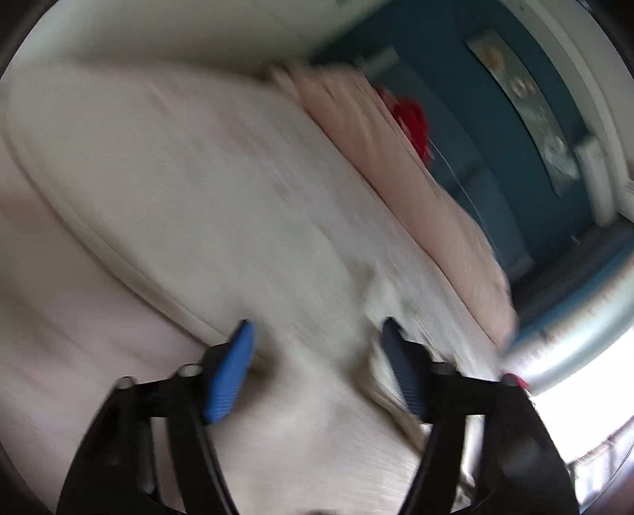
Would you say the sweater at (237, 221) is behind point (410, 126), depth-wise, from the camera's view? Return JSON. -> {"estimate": false}
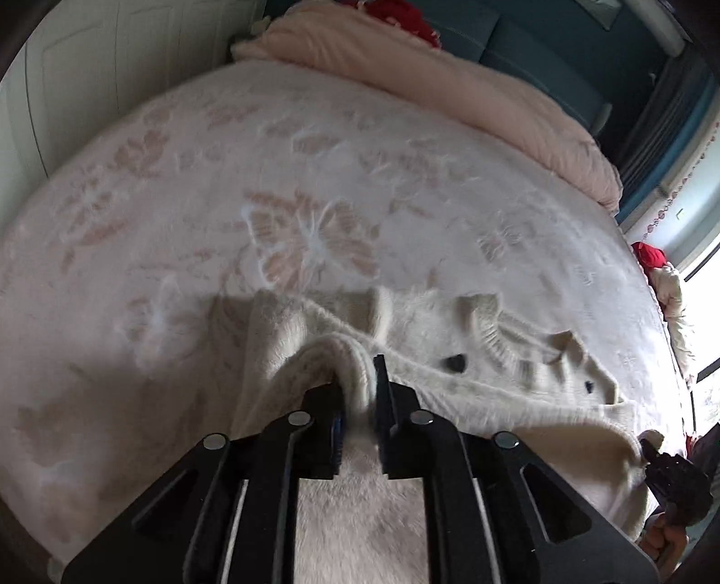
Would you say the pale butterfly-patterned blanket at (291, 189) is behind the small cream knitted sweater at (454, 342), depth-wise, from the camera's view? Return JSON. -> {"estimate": true}
